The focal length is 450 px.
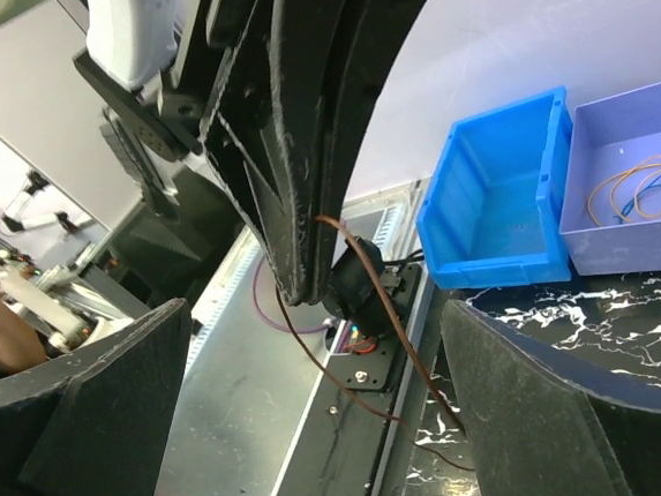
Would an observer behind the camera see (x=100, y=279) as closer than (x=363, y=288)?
No

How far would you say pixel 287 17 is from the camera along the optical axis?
13.2 cm

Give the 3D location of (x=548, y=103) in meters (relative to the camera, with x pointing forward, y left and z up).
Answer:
(0.570, -0.274, 0.182)

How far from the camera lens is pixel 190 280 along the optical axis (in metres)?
1.966

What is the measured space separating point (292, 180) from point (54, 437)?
0.105 meters

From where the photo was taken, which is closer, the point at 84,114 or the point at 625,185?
the point at 625,185

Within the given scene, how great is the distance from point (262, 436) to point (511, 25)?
0.630 meters

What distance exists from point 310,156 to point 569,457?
11.4 centimetres

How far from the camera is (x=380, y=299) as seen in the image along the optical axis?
1.854 feet

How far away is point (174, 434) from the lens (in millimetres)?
731

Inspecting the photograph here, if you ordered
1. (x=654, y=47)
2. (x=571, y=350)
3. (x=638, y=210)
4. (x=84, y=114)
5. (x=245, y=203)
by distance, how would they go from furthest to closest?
(x=84, y=114) → (x=654, y=47) → (x=638, y=210) → (x=571, y=350) → (x=245, y=203)

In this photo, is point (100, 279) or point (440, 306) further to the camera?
point (100, 279)

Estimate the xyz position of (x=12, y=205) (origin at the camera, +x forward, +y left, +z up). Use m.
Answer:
(2.718, 1.967, 0.260)

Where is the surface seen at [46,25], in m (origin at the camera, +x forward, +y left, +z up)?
(1.787, 1.153, 0.902)

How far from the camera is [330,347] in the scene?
0.652 meters

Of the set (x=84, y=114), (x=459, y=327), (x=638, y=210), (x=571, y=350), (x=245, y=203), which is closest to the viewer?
(x=459, y=327)

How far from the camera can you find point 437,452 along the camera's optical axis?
454mm

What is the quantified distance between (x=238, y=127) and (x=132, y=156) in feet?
2.355

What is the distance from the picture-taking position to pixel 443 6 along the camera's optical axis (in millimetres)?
585

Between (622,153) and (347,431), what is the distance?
48.5 centimetres

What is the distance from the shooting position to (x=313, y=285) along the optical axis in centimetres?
17.2

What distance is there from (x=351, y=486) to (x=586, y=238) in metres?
0.352

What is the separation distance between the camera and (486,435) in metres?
0.109
